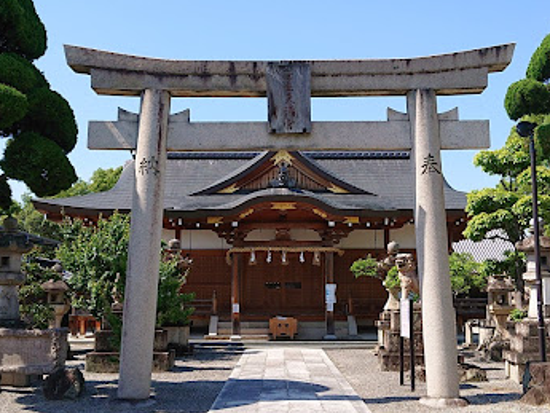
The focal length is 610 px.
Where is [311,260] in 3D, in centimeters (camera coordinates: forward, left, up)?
(2396, -146, -215)

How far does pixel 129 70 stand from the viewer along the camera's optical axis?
29.8 feet

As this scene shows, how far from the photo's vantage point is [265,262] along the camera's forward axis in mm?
23876

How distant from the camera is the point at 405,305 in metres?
10.2

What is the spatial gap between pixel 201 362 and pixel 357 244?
37.1 feet

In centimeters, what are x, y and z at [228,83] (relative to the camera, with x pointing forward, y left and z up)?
(916, 69, 184)

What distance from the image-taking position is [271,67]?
9.07m

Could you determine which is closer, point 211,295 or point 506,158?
point 506,158

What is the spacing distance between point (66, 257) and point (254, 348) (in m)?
6.61

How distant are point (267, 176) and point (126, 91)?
1507cm

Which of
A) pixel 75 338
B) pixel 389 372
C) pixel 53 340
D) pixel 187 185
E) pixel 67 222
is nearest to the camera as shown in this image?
pixel 53 340

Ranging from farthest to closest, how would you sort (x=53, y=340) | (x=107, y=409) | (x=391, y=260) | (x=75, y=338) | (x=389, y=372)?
1. (x=75, y=338)
2. (x=391, y=260)
3. (x=389, y=372)
4. (x=53, y=340)
5. (x=107, y=409)

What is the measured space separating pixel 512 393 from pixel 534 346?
295 cm

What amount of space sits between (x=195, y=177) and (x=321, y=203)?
8.05m

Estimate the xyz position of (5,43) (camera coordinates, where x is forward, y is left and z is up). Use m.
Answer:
(10.04, 4.38, 2.65)

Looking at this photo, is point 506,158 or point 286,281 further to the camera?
point 286,281

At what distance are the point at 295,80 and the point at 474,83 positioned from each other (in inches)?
103

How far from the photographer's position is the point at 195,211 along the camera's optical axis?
2226 cm

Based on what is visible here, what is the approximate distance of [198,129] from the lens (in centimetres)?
922

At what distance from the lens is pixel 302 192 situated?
74.2 ft

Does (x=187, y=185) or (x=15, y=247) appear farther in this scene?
(x=187, y=185)

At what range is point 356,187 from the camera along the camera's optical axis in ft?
83.4

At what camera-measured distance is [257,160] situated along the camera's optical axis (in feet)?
77.9
